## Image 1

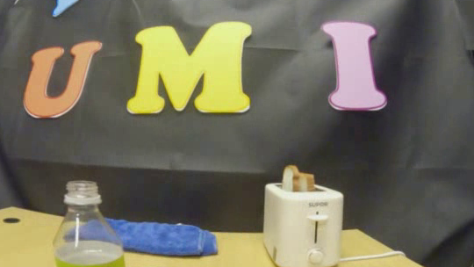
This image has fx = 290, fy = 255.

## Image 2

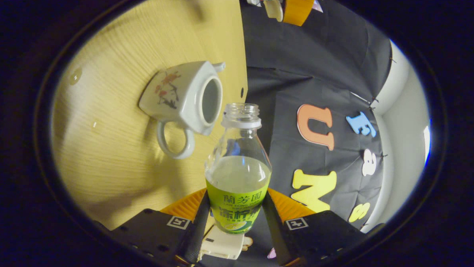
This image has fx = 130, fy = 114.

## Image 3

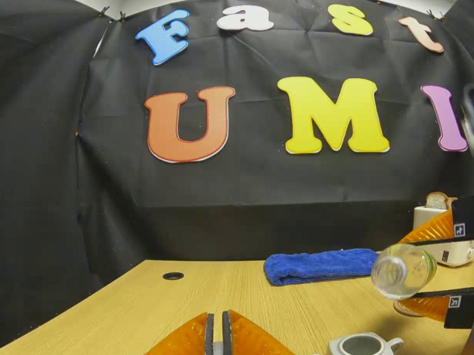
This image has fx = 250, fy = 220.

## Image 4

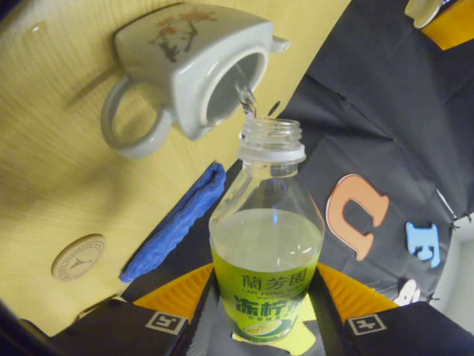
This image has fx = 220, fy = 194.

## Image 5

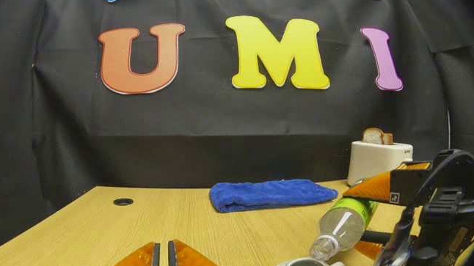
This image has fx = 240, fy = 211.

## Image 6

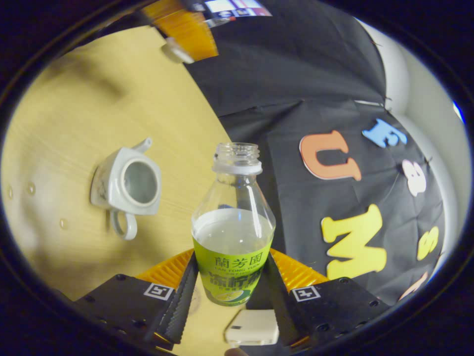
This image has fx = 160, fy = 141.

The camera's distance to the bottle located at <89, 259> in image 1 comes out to 172 mm.
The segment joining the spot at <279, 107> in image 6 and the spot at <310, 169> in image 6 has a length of 421 mm.
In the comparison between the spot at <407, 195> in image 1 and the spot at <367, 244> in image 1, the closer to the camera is the spot at <367, 244> in image 1.
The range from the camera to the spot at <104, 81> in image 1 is 788 mm.
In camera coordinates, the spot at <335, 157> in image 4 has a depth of 704 mm.
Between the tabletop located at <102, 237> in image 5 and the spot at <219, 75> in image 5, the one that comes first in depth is the tabletop located at <102, 237> in image 5.
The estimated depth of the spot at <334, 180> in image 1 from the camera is 710 mm.
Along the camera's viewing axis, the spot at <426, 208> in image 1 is 665 mm out.
